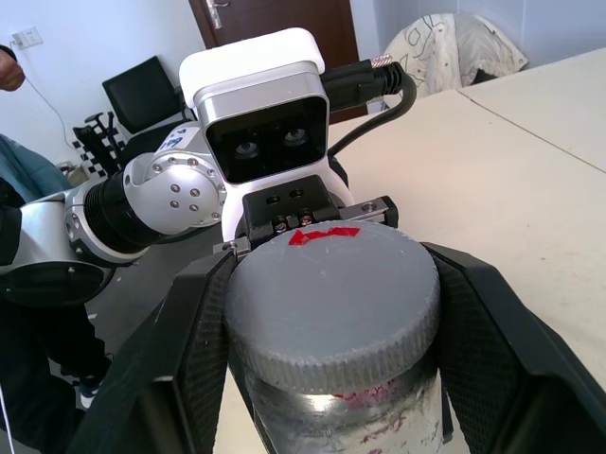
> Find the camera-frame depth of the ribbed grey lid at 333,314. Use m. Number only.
0.076
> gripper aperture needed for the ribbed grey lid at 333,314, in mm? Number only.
46
